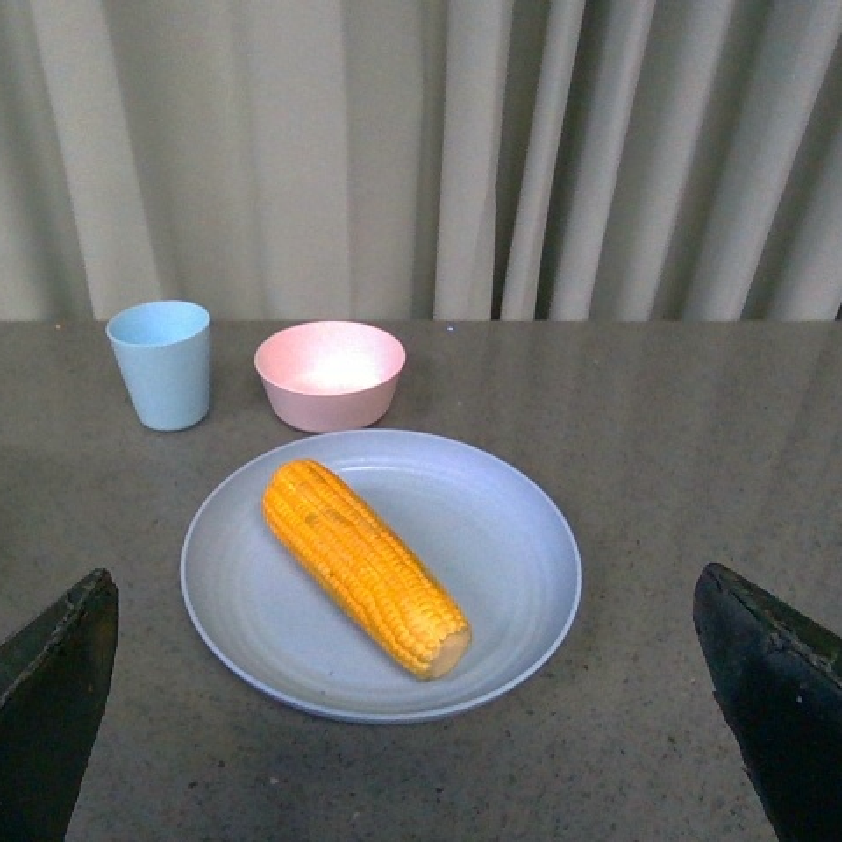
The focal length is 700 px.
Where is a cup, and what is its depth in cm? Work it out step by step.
Position in the image: (164, 385)
Opposite edges: (158, 302), (158, 428)
Size in pixels = 428 − 302 = 126 px
Actual size ≈ 10.1 cm
Distance = focal length × actual size ÷ size in pixels = 700 × 10.1 ÷ 126 = 56.1 cm
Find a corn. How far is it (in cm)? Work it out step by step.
Position in the image: (339, 539)
Opposite edges: (334, 598), (398, 537)
Size in pixels = √((398 − 334)² + (598 − 537)²) = 88 px
Actual size ≈ 4.7 cm
Distance = focal length × actual size ÷ size in pixels = 700 × 4.7 ÷ 88 = 37.4 cm
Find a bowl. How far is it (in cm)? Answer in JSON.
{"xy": [328, 372], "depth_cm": 60.1}
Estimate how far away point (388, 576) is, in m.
0.357
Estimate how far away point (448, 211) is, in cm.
65.3
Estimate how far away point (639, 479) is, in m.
0.498
